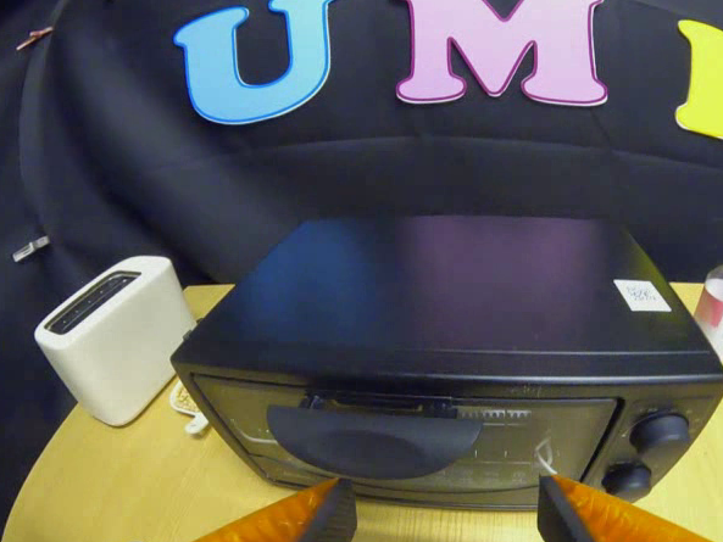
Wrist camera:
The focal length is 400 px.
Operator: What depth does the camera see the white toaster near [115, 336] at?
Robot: Around 42.6 centimetres.
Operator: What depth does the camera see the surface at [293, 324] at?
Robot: Around 22.5 centimetres.
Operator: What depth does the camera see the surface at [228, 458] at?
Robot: Around 35.3 centimetres.
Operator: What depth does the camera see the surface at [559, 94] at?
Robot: Around 59.4 centimetres.
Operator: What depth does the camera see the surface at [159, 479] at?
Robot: Around 33.4 centimetres.
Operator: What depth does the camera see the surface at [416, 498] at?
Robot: Around 25.6 centimetres.
